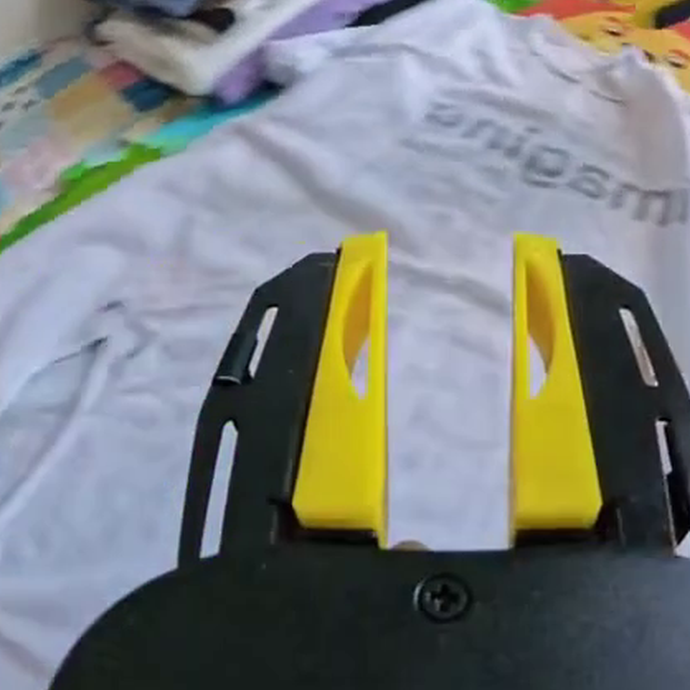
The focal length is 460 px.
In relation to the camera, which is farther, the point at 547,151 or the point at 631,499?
the point at 547,151

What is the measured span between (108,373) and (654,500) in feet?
0.977

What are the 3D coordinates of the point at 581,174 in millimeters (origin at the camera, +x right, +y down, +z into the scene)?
(197, -139, 336)

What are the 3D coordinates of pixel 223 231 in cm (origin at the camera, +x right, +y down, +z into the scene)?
(-8.5, -7.4, 31.4)

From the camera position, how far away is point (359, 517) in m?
0.070

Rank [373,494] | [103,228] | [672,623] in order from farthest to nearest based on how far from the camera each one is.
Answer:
[103,228], [373,494], [672,623]

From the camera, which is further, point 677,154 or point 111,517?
point 677,154

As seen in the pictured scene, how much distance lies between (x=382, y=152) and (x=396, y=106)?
0.181ft

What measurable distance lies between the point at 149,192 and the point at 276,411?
29.9 cm

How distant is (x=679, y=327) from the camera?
0.273 m

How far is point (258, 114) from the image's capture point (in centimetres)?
35.6

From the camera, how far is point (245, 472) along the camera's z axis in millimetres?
77

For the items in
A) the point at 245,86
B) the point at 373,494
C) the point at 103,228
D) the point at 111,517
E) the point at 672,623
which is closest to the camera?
the point at 672,623

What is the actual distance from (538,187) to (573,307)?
11.39 inches

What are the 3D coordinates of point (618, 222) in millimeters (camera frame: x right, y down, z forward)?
(214, -91, 314)

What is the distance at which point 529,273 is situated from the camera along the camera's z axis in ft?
0.324

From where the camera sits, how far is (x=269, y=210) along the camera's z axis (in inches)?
12.63

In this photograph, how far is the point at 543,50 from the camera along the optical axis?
0.413 meters

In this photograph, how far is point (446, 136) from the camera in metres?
0.348

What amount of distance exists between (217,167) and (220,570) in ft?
1.088

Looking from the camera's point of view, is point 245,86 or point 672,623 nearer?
point 672,623

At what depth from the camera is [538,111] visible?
37.0 centimetres

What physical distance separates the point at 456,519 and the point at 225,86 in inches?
15.15
